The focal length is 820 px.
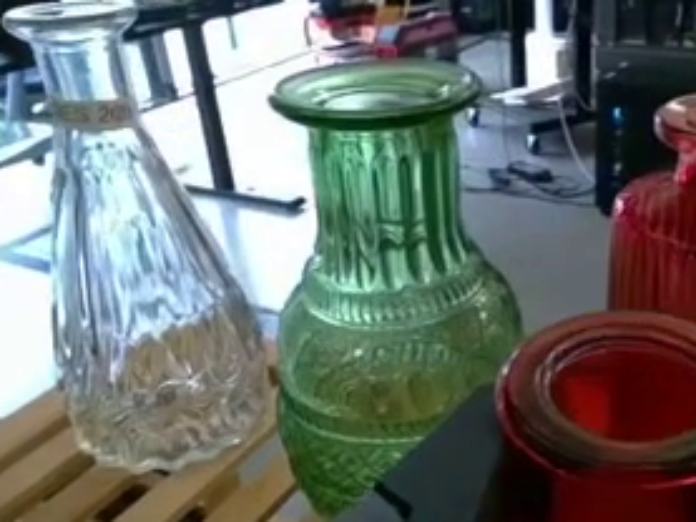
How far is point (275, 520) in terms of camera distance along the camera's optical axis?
26.3 centimetres

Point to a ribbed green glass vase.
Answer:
(393, 292)

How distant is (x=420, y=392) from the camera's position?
0.660ft

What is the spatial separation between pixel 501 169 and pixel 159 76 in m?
1.572

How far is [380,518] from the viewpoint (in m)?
0.069

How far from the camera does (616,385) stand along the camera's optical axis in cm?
9.6

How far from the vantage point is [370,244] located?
0.649ft

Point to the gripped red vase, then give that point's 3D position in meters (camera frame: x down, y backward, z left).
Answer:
(626,485), at (0.023, -0.077, -0.028)

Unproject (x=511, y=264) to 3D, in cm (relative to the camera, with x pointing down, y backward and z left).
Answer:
(1.2, -271.7, -55.3)

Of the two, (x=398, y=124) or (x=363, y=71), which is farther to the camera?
(x=363, y=71)

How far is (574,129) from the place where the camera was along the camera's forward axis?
3.675 metres

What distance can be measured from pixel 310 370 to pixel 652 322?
5.00 inches

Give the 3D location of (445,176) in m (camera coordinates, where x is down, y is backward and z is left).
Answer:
(-0.020, -0.192, -0.023)

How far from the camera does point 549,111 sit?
382.5 centimetres

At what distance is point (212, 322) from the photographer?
29.3 centimetres

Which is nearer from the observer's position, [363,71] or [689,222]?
[689,222]

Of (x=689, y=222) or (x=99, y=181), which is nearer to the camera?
(x=689, y=222)

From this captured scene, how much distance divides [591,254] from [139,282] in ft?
8.439

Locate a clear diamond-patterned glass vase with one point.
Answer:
(152, 254)

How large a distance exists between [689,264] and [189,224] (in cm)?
18.3
